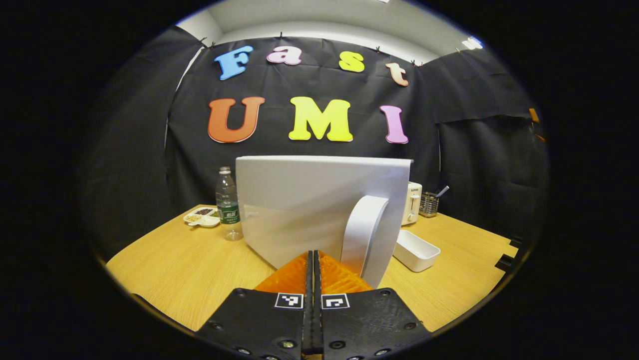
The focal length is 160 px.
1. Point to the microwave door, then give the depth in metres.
column 320, row 205, 0.163 m
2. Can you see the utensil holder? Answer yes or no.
yes
